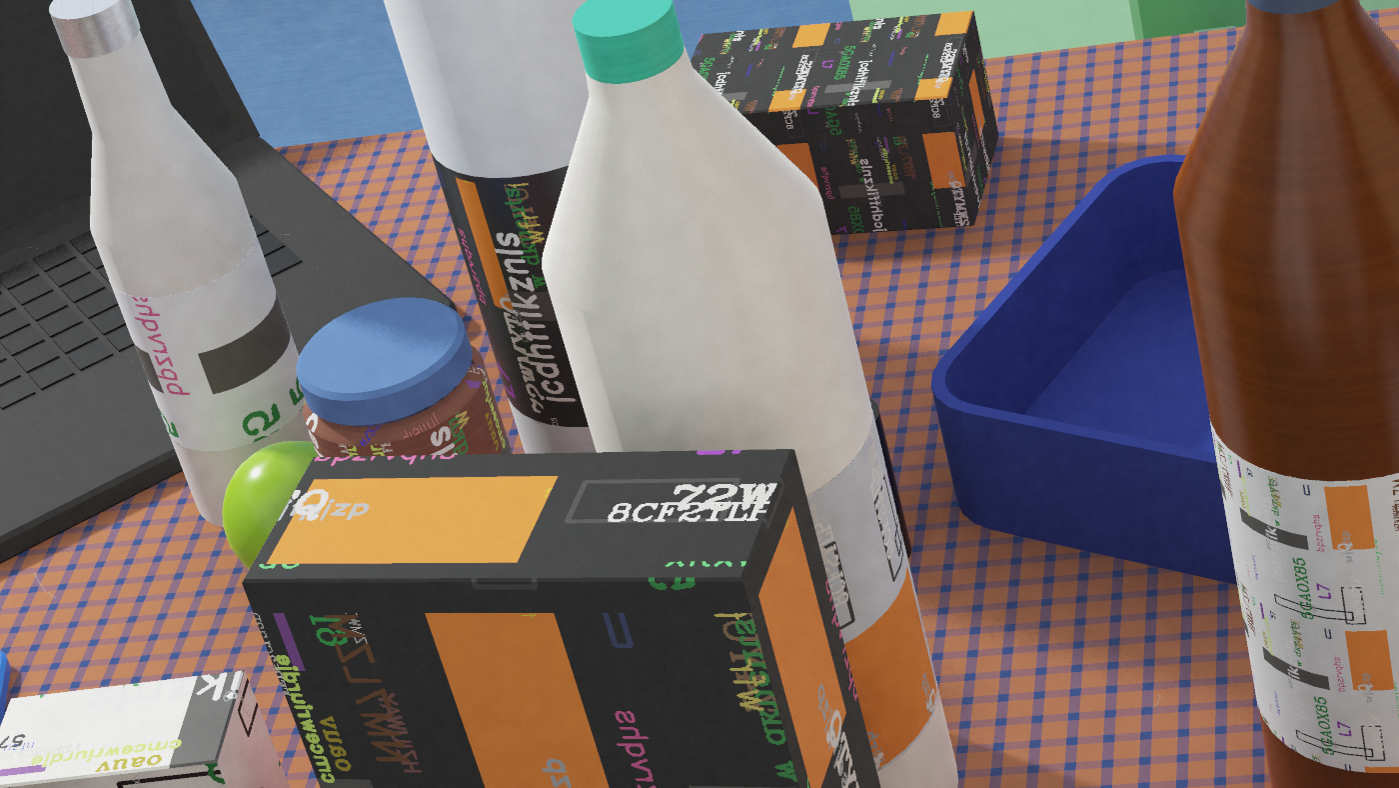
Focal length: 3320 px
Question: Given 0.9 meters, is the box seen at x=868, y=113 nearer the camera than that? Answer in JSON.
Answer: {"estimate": false}

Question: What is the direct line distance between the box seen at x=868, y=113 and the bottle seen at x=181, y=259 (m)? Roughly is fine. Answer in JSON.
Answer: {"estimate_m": 0.3}

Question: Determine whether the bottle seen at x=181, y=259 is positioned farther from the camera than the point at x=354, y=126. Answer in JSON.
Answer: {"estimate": false}

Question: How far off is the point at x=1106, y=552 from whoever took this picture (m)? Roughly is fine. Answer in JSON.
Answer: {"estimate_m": 1.2}

